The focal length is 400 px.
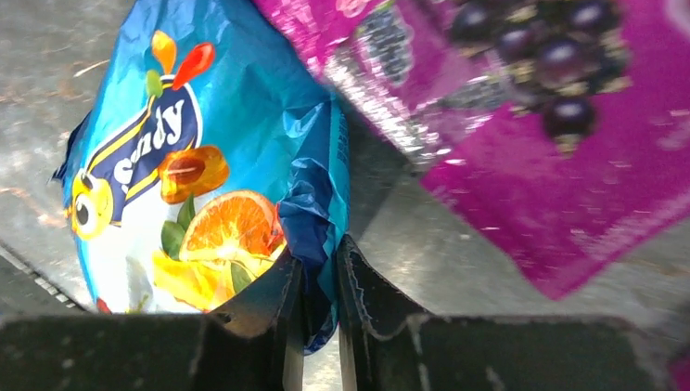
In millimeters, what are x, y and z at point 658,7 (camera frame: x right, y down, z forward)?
(79, -47, 105)

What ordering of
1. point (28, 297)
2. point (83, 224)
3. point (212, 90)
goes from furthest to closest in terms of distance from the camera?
1. point (28, 297)
2. point (83, 224)
3. point (212, 90)

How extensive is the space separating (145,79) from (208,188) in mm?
50

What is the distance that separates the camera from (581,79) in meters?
0.11

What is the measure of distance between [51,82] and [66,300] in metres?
0.15

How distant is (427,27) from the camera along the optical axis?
12.3cm

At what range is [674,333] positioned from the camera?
0.17 m

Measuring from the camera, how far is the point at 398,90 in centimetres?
13.0

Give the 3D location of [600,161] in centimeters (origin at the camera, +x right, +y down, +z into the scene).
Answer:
(7.0, -0.9, 11.3)

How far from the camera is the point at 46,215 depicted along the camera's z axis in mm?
257

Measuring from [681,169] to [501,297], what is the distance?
100mm

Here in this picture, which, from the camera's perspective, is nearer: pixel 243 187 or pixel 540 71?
pixel 540 71

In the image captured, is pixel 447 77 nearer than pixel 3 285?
Yes

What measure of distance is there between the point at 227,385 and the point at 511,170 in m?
0.10

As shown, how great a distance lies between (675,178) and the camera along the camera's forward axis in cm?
10.8

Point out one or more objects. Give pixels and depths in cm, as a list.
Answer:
- blue foil (205, 177): 13.9 cm
- purple bag (528, 111): 11.9 cm

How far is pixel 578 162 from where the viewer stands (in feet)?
0.38

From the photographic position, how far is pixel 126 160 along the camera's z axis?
0.15 metres
